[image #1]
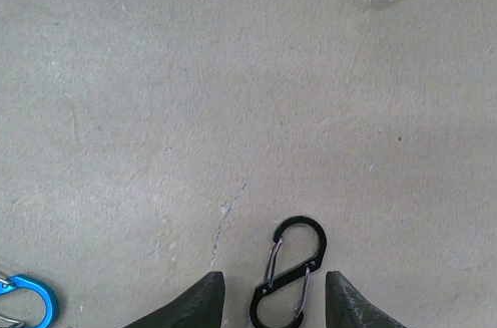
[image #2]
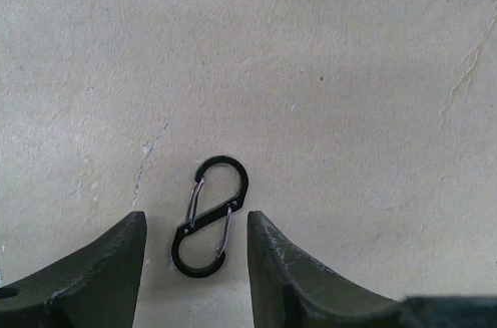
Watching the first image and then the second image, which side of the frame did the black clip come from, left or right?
right
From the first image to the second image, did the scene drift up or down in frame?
up
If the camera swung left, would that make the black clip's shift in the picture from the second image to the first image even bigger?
yes
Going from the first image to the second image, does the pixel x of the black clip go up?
no
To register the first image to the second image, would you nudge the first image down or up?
up
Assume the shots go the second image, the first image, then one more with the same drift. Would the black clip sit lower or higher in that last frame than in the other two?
lower
